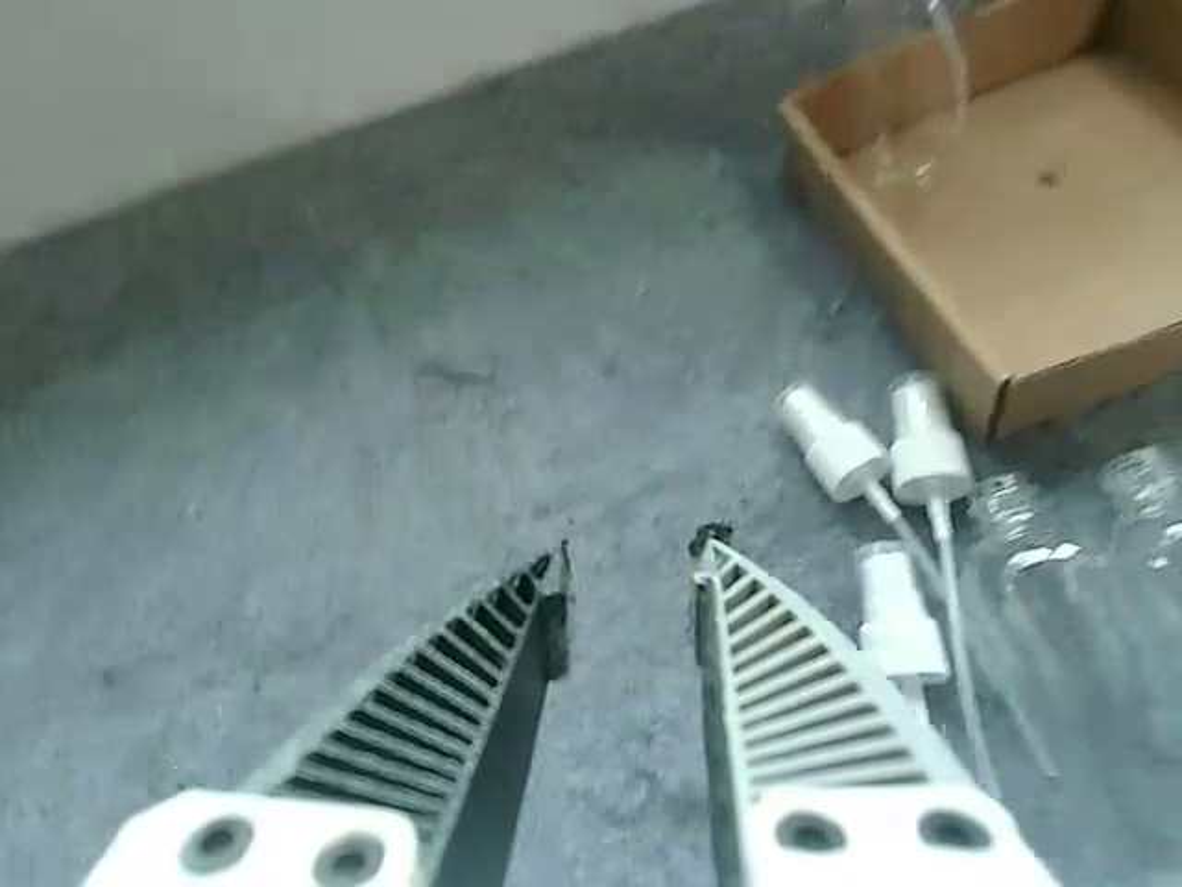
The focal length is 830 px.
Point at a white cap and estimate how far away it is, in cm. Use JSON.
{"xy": [846, 461], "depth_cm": 27.0}
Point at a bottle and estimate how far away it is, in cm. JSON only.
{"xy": [1037, 592], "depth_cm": 25.4}
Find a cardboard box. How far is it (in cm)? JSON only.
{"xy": [1027, 267], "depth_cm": 30.3}
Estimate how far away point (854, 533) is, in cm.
27.5
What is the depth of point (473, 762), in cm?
9.1
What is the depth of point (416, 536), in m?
0.315
